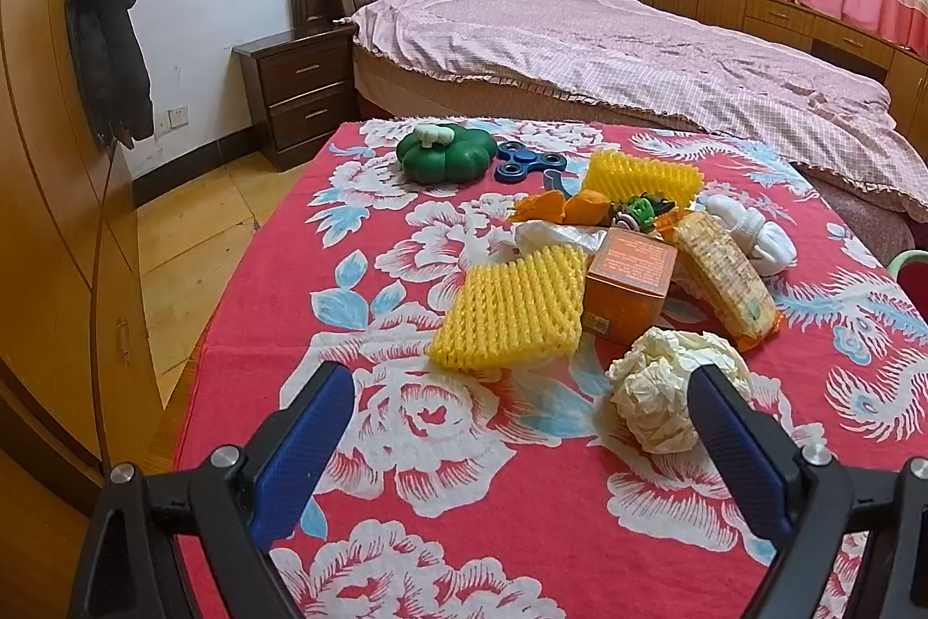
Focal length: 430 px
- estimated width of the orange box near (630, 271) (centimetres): 4
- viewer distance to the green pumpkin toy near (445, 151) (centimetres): 37
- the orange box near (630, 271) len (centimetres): 6
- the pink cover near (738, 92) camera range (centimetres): 82
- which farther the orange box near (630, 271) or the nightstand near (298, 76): nightstand
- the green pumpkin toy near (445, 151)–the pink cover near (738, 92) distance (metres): 0.76
